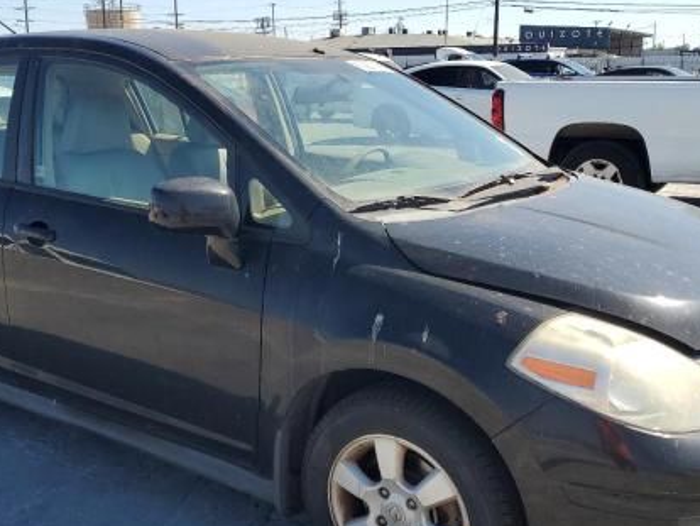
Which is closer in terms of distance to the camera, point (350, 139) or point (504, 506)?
point (504, 506)

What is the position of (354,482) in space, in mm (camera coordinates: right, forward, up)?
(13, 2684, -662)

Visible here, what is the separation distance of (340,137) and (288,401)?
108cm

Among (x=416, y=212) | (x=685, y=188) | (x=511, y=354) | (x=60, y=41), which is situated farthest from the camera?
(x=685, y=188)

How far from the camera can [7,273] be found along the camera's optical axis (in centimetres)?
358

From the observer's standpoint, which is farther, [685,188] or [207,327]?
[685,188]

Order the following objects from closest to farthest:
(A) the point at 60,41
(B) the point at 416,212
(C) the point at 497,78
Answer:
(B) the point at 416,212 < (A) the point at 60,41 < (C) the point at 497,78

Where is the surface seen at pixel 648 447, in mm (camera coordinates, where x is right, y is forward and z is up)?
(737, 2211, -455)

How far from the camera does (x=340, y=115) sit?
3599 millimetres

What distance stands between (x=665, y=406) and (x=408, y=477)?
0.77 meters

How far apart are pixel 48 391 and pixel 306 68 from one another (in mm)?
1669

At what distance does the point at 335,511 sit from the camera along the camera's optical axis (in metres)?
2.74

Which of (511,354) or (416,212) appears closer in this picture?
(511,354)

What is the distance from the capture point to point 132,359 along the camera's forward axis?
322 centimetres

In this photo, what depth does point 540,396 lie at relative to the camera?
7.52 ft

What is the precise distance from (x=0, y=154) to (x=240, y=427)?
162 centimetres

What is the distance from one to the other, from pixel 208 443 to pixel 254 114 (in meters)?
1.15

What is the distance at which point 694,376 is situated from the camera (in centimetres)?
233

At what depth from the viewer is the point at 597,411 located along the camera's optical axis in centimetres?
225

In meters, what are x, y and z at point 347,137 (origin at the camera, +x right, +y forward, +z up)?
(-0.01, 3.41, 0.47)

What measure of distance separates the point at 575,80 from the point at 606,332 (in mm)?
7447

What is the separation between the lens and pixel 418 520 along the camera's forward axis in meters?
2.58

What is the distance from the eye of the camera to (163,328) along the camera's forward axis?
3.09 metres
